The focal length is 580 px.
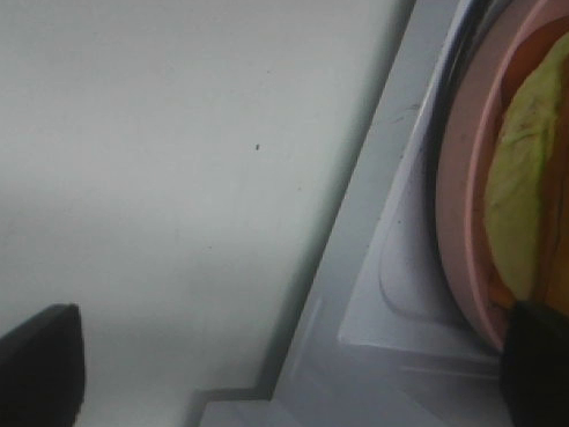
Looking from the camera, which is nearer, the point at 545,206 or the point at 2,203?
the point at 2,203

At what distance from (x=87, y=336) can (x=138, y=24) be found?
12.9cm

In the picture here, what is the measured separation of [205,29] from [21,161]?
8.9 centimetres

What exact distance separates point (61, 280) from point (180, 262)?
0.163 feet

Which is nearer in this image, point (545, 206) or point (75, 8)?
point (75, 8)

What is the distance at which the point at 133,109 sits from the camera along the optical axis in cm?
23.3

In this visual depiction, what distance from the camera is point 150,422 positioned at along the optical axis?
0.272 meters

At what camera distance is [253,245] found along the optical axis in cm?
27.8

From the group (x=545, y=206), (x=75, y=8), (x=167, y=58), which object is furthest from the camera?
(x=545, y=206)

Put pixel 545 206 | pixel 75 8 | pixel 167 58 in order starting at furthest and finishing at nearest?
pixel 545 206, pixel 167 58, pixel 75 8

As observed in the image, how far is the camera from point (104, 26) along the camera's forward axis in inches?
8.65

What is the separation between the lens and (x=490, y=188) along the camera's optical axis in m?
0.250

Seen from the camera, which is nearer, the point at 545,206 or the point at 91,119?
the point at 91,119

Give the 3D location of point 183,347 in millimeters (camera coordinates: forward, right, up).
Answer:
(272, -47, -62)

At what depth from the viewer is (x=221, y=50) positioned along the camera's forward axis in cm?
24.5

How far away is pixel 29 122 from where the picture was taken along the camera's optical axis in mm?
215

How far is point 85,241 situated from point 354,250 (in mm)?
113

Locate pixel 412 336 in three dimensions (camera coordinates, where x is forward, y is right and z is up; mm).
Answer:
(281, 62, -59)

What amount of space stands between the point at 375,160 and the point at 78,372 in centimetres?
17.5

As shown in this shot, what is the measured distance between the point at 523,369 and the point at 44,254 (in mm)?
182

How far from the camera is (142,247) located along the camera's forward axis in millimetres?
249

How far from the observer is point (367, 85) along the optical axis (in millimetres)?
288

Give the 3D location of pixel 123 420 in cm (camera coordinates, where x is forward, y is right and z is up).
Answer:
(26.5, -7.2, -9.2)
